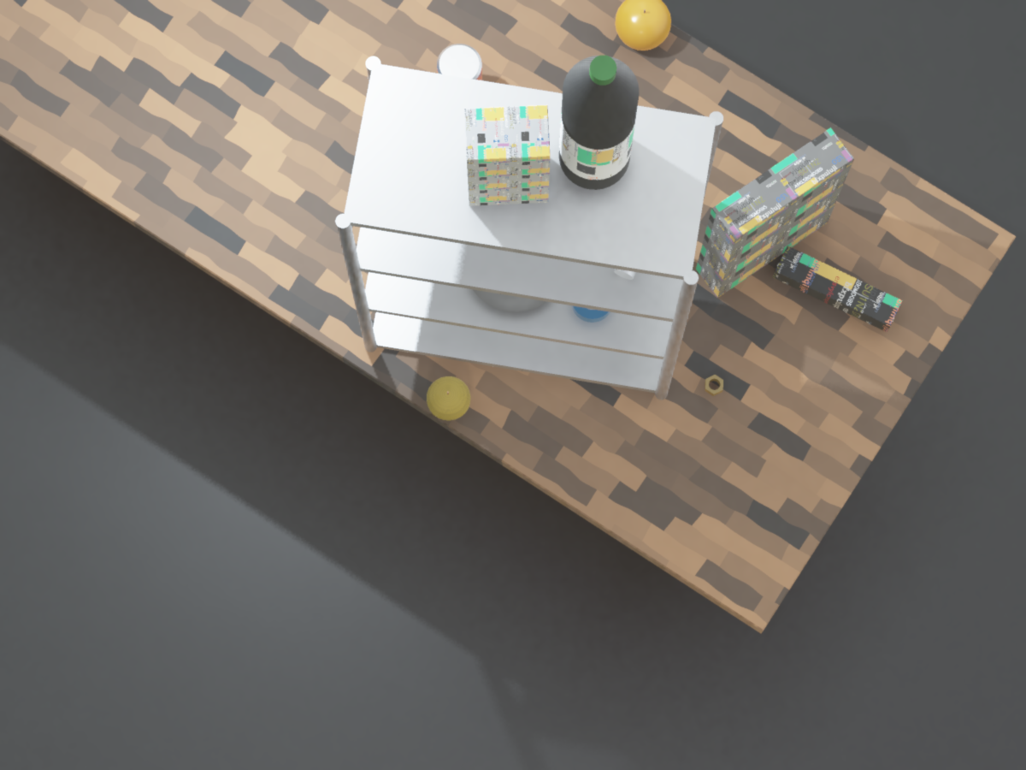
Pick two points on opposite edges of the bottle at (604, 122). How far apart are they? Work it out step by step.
Physical size ≈ 8.6 cm
Endpoints: (561, 119), (635, 125)
Size in pixels = √((635 − 561)² + (125 − 119)²) = 74 px
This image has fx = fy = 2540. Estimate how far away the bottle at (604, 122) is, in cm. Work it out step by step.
Depth = focal length × physical size / size in pixels = 2540 × 8.6 / 74 = 295.2 cm
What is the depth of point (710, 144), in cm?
313.3
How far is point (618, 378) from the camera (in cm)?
370.2
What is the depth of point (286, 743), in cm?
422.9
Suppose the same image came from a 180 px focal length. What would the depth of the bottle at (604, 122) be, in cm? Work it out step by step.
Depth = focal length × physical size / size in pixels = 180 × 8.6 / 74 = 20.9 cm
